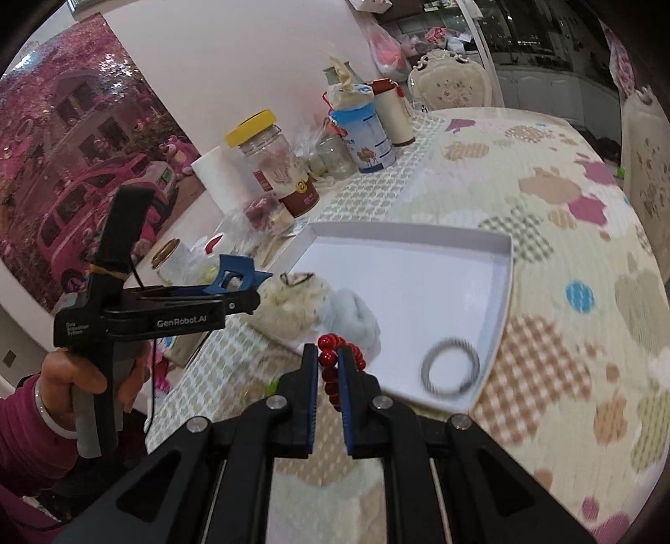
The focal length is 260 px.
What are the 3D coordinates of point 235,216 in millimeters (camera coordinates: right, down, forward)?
(-183, -146, 505)

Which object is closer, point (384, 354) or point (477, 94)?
point (384, 354)

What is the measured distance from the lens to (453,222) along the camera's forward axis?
13.17 inches

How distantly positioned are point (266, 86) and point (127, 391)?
0.797m

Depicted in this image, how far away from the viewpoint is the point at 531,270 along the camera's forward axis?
224 millimetres

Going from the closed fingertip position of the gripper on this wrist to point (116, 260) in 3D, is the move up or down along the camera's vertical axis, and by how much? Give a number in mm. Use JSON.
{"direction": "up", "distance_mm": 52}

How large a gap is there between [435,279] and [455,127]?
572 mm

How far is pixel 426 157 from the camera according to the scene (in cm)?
49.8

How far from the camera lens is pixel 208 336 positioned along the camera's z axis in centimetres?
42.9

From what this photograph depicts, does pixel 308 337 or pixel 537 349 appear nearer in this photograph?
pixel 537 349

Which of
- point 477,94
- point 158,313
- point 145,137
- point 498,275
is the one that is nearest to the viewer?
point 158,313

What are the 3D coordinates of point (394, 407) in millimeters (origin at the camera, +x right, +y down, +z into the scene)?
(22, 38, 72)

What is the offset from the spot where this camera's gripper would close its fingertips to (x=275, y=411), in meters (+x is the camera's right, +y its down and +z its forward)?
(-0.016, 0.003, -0.057)

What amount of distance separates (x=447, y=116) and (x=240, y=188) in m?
0.696

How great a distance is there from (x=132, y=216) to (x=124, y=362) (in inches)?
4.22

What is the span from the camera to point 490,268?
0.841 ft

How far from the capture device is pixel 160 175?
1.433 ft

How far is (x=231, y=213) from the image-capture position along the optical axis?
49.9cm

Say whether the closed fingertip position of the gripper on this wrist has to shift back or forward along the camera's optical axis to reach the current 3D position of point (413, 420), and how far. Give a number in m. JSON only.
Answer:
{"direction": "back", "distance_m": 0.064}

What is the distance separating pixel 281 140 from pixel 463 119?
559mm

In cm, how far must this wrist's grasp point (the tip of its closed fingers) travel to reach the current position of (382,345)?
15.0

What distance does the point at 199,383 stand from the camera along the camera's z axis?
356 millimetres

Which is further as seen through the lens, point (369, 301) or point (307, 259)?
point (307, 259)

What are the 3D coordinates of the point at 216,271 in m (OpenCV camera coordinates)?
(-0.206, -0.028, 0.466)

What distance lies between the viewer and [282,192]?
535 millimetres

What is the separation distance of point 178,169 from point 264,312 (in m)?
0.414

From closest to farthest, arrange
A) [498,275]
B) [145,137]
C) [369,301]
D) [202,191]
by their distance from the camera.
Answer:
1. [498,275]
2. [369,301]
3. [145,137]
4. [202,191]
